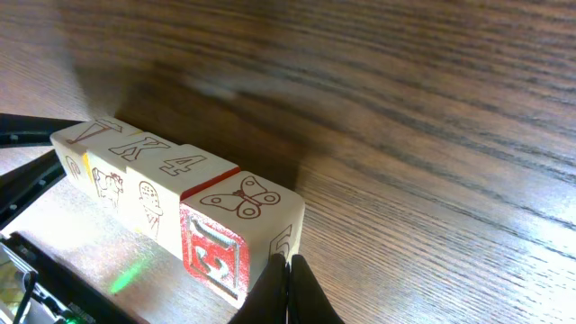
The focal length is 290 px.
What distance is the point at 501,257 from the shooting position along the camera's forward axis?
8.7 centimetres

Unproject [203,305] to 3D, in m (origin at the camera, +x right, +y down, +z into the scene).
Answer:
(-0.060, 0.107, 0.214)

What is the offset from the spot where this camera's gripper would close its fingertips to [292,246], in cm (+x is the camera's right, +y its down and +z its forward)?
(0.3, -0.5, 0.7)

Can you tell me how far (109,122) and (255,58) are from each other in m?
0.094

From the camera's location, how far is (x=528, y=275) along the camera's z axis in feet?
0.281

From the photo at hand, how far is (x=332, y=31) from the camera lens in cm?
8.1

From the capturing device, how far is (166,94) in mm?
126

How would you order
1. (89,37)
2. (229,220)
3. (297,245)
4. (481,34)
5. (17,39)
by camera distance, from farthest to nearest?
(17,39) → (89,37) → (297,245) → (229,220) → (481,34)

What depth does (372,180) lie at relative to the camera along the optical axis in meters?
0.097

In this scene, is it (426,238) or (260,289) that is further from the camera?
(426,238)

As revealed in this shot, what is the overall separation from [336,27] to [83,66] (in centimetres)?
13.6

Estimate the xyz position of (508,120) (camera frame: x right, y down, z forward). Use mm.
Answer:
(54, -10, 70)

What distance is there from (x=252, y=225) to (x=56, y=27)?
146 millimetres

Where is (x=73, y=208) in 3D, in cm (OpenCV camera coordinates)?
(-18.7, 4.2, 25.5)

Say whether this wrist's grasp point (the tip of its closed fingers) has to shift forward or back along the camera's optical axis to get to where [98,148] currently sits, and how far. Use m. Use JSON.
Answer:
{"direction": "forward", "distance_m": 0.026}

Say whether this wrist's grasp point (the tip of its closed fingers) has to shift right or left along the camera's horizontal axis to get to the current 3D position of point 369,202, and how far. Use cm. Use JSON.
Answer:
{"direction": "right", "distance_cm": 2.9}

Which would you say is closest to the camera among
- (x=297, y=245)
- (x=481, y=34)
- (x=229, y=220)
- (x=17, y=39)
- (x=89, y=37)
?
(x=481, y=34)

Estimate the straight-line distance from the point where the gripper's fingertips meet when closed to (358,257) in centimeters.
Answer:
3.6

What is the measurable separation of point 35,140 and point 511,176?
188 millimetres

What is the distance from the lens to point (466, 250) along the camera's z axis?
9.2 cm

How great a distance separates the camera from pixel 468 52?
0.223ft

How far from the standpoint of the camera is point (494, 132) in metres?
0.073

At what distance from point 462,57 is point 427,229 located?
0.177 ft

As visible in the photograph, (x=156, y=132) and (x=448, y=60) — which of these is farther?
(x=156, y=132)

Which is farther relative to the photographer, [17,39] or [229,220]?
[17,39]

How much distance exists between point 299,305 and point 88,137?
0.397 ft

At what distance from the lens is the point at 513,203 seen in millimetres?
78
